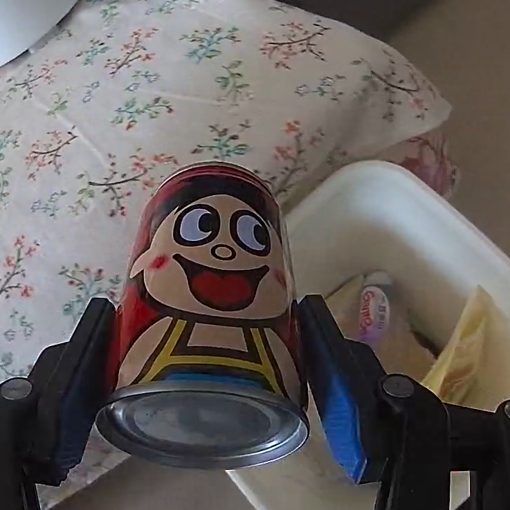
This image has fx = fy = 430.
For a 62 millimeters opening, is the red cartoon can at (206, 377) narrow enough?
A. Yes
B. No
A
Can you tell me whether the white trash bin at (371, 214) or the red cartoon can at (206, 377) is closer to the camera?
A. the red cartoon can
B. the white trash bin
A
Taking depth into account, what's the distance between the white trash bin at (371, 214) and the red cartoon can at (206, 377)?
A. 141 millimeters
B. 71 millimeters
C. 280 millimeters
C
